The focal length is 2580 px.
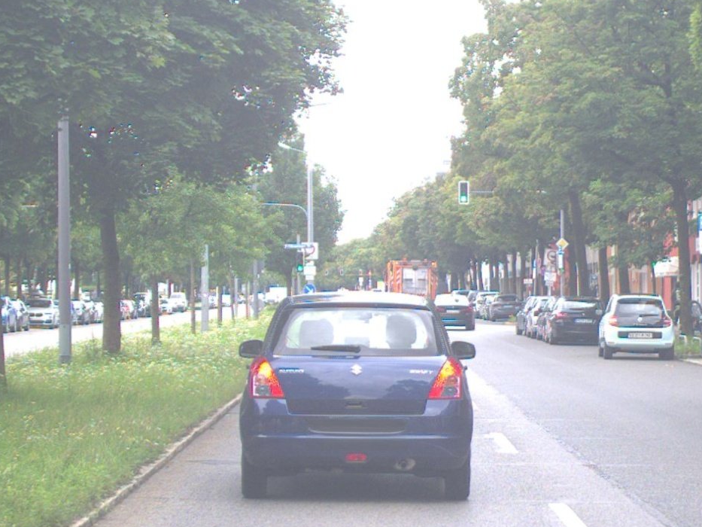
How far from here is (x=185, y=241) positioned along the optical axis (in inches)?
1956

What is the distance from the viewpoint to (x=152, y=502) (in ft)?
58.6

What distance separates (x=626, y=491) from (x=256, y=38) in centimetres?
986

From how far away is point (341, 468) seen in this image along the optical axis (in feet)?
57.7

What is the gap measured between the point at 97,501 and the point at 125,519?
172cm

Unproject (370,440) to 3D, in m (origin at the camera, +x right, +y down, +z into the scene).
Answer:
(0.13, 1.20, 17.57)

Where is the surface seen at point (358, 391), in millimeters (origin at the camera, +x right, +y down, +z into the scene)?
(49, 864, 17612)

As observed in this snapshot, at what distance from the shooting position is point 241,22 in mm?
27454

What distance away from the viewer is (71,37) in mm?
19317

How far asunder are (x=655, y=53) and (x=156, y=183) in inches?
1034

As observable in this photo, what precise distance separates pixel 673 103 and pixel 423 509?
4837cm

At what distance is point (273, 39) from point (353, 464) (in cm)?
1087

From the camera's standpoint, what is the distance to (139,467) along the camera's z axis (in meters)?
18.7

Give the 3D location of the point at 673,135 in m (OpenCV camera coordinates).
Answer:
(8.40, -3.30, 67.06)

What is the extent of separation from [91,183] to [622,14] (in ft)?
85.6

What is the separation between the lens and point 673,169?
67.2 meters

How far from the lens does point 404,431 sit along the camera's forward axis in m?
17.6

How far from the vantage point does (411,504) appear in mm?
17878
